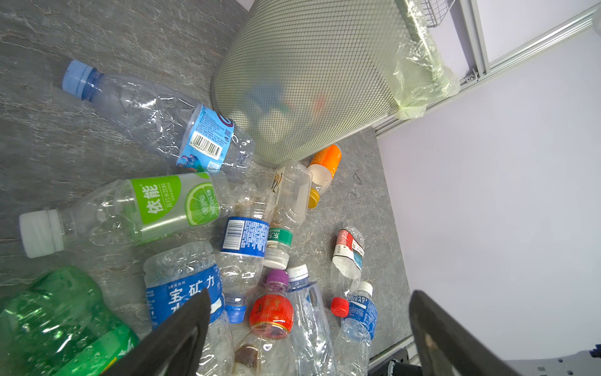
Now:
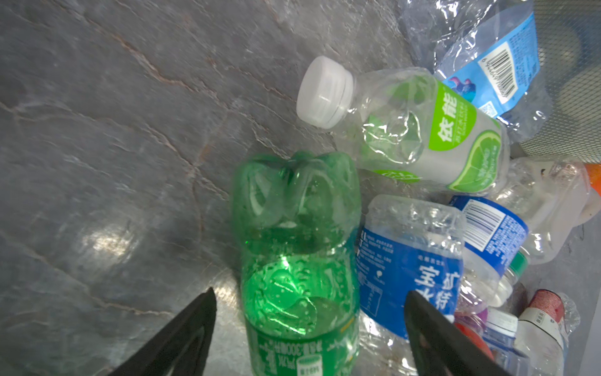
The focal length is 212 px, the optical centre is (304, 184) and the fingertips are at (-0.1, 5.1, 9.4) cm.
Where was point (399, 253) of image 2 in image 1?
[157, 292]
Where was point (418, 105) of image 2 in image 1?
[121, 205]
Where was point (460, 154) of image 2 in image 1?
[177, 211]
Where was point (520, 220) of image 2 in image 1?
[255, 218]
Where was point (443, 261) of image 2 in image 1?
[183, 281]
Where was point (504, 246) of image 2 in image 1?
[250, 238]
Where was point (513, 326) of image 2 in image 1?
[303, 271]
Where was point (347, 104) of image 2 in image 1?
[61, 231]
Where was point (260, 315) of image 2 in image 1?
out of view
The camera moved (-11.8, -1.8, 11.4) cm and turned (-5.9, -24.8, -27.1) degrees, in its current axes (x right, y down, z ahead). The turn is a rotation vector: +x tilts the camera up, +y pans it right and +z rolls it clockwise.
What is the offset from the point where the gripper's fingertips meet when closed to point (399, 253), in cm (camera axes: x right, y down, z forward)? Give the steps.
In image 1: (157, 292)
Lens distortion: small
With the camera's turn undone = (157, 292) rotated by (5.9, 24.8, 27.1) degrees = (247, 206)
Shift in x = 247 − 399 = -152 px
Pixels from centre = 247 − 304 = -57 px
Depth = (focal length × move right − pixels from centre × move ahead) / shift = (212 × (-11.8) − (-57) × 11.4) / (-152) = (-2501.6 − (-649.8)) / (-152) = -1851.8 / (-152) = 12.2 cm
Right of the camera ≈ 5.5 cm
Down from the camera ≈ 3.7 cm
Offset = (right, down, depth) − fingertips = (5.5, 3.7, 12.2) − (-0.1, 5.1, 9.4) = (5.6, -1.4, 2.8) cm
Would closing now pinch that exact spot? no
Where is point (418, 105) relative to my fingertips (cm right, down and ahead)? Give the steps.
In image 1: (121, 205)
Lens distortion: small
With the camera's turn undone = (121, 205) rotated by (5.9, 24.8, 27.1) degrees = (252, 132)
Shift in x = 252 − 418 = -166 px
Pixels from centre = 252 − 304 = -52 px
Depth = (focal length × move right − pixels from centre × move ahead) / shift = (212 × (-11.8) − (-52) × 11.4) / (-166) = (-2501.6 − (-592.8)) / (-166) = -1908.8 / (-166) = 11.5 cm
Right of the camera ≈ 6.2 cm
Down from the camera ≈ -4.0 cm
Offset = (right, down, depth) − fingertips = (6.2, -4.0, 11.5) − (-0.1, 5.1, 9.4) = (6.3, -9.1, 2.1) cm
Would closing now pinch that exact spot? no
